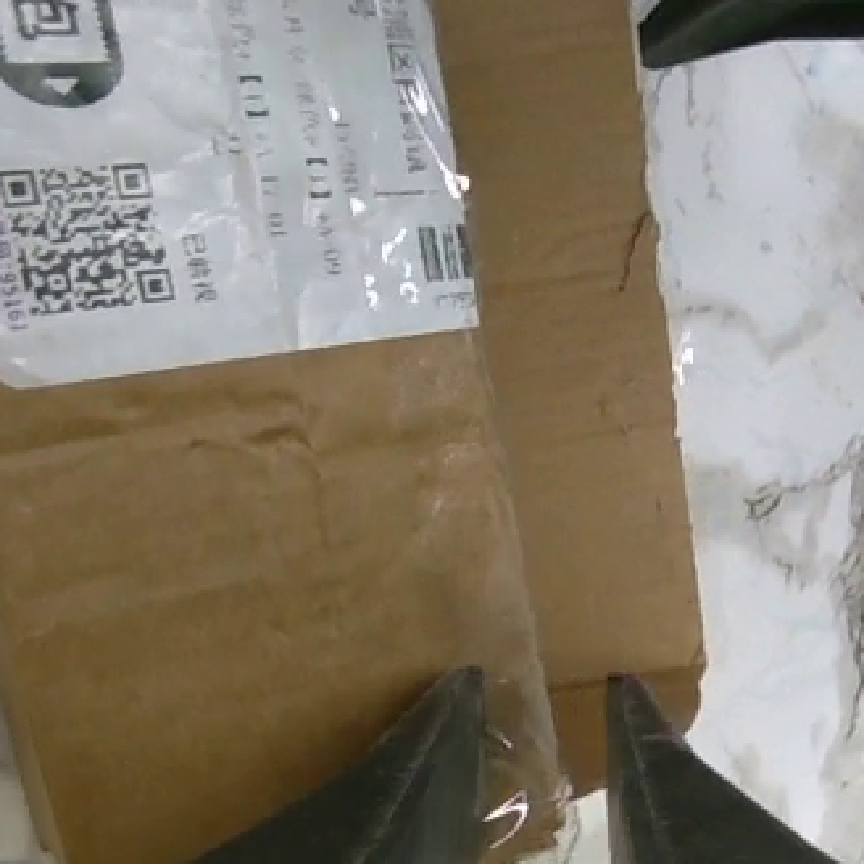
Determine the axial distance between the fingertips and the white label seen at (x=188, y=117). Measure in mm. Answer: 38 millimetres
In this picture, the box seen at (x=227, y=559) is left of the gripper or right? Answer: left
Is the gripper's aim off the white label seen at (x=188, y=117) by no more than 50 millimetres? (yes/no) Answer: no
